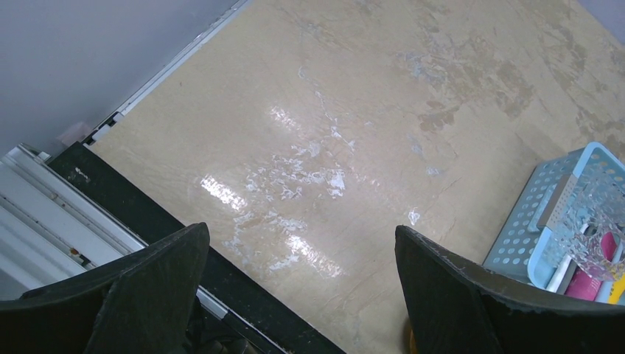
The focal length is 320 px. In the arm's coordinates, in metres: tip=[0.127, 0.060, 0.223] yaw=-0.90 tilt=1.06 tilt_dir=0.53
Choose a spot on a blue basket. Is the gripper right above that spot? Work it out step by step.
Blue basket: pixel (517, 258)
Going straight down, the gripper lands at: (263, 238)
Gap right in the image ≈ 0.291 m
Gap up in the image ≈ -0.023 m
Image right, in the arm's axes = (cos(yaw), sin(yaw)) = (cos(-0.90), sin(-0.90)) = (0.622, -0.783)
Image up, in the arm's axes = (-sin(yaw), cos(yaw)) = (0.783, 0.622)
Move = gap right × image right + gap up × image up = 0.291 × (0.622, -0.783) + (-0.023) × (0.783, 0.622) = (0.163, -0.242) m
New position = tip + move = (0.127, 0.060) + (0.163, -0.242) = (0.290, -0.182) m
Distance to move = √(0.163² + (-0.242)²) = 0.292 m
Lined up (within 0.02 m)? 0.292 ≥ 0.02, so no
